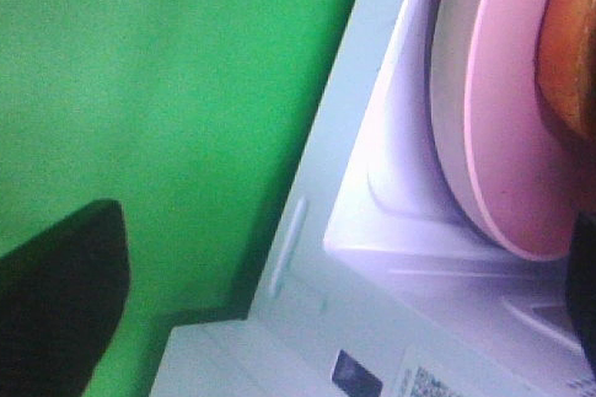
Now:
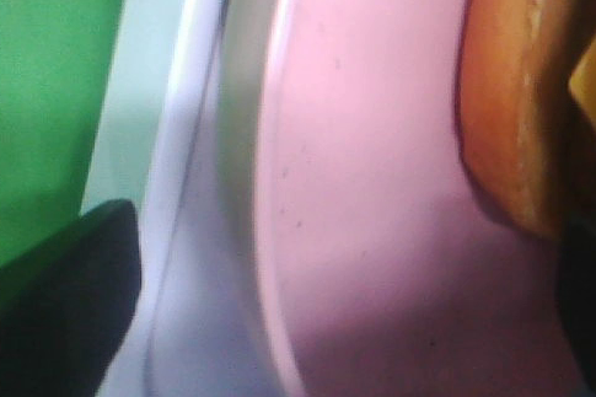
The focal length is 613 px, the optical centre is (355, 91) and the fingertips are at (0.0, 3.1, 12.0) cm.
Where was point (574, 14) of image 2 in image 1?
out of view
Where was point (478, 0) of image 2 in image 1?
out of view
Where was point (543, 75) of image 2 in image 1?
[595, 29]
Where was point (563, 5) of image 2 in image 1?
out of view
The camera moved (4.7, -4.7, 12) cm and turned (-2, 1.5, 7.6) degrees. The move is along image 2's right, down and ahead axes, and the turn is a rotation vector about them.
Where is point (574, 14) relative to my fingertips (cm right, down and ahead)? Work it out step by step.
Same point in image 1: out of view, so can't triangulate
Depth ≈ 16.6 cm
Right of the camera = (x - centre x) * depth / focal length = (574 - 355) * 16.6 / 613 = 5.9 cm
Down from the camera = (y - centre y) * depth / focal length = (14 - 91) * 16.6 / 613 = -2.1 cm
From the fingertips = (right, down, depth) - fingertips = (5.9, -2.1, 16.6) - (0.0, 3.1, 12.0) = (5.9, -5.2, 4.6) cm
Is that point where the fingertips would close? no
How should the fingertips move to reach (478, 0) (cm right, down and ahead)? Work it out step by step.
Same point in image 1: out of view, so can't triangulate
Depth ≈ 17.3 cm
Right of the camera = (x - centre x) * depth / focal length = (478 - 355) * 17.3 / 613 = 3.5 cm
Down from the camera = (y - centre y) * depth / focal length = (0 - 91) * 17.3 / 613 = -2.6 cm
From the fingertips = (right, down, depth) - fingertips = (3.5, -2.6, 17.3) - (0.0, 3.1, 12.0) = (3.5, -5.7, 5.3) cm
Is that point where the fingertips would close? no
